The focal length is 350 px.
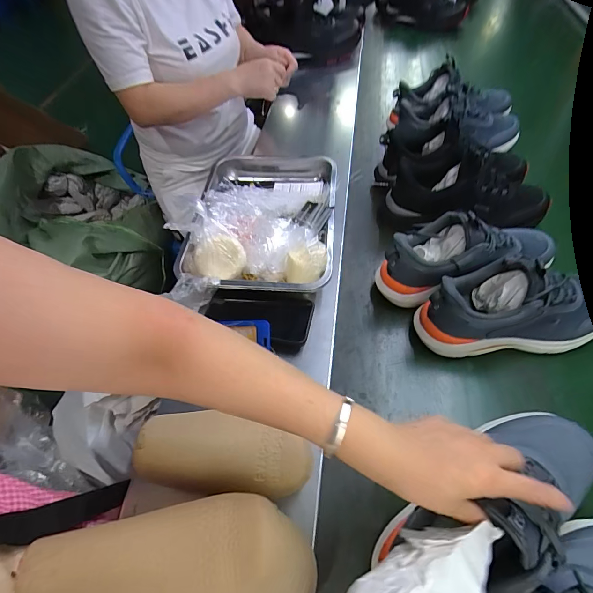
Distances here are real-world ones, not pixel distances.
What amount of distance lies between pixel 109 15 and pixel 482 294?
944 mm

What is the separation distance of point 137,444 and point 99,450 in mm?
486

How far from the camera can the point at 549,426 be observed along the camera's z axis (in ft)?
1.338

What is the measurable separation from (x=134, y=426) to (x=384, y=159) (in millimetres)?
783

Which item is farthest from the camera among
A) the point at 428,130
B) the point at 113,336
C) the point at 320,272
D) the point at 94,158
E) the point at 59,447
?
the point at 94,158

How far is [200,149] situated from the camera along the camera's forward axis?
0.898 metres

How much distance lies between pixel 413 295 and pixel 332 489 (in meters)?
0.308

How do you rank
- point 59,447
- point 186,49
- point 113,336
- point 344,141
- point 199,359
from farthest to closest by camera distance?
point 344,141 → point 59,447 → point 186,49 → point 199,359 → point 113,336

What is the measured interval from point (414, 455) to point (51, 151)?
1590mm

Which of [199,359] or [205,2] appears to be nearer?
[199,359]

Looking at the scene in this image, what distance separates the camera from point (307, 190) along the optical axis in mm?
702

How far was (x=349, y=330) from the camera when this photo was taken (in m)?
0.572

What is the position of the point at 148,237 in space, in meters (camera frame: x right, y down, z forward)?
(-0.511, -0.203, 1.198)

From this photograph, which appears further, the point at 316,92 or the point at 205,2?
the point at 316,92

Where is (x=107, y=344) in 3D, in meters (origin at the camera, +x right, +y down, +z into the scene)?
(-0.123, 0.032, 0.225)

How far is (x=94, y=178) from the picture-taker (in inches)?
54.56

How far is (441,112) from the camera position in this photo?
0.728 metres

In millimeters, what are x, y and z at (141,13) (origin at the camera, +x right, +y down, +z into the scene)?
(-383, -698, 856)

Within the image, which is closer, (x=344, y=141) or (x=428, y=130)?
(x=428, y=130)

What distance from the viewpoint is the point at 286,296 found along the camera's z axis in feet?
1.815

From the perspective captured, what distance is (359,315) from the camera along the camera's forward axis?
591 millimetres

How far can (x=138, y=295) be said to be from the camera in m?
0.253

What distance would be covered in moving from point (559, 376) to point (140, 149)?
1.071 meters
